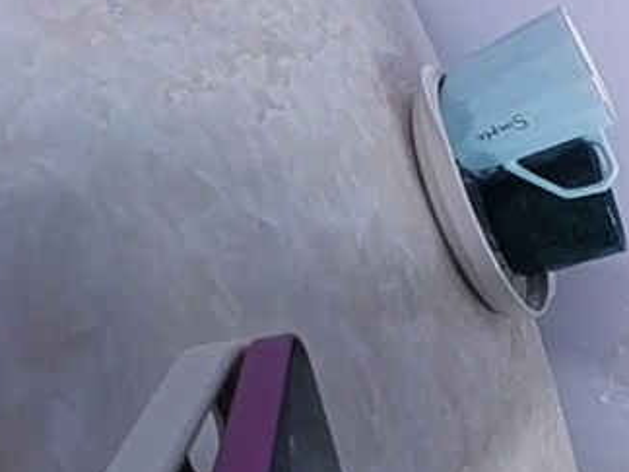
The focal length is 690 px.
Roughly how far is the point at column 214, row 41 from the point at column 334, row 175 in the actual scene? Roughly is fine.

86 millimetres

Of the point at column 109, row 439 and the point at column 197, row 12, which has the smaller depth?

the point at column 109, row 439

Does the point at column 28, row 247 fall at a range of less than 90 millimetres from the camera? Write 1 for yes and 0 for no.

0

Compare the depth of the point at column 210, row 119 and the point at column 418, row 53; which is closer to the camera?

the point at column 210, row 119

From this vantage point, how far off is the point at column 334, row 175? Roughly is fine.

325 millimetres

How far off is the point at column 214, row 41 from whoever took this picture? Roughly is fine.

281 millimetres

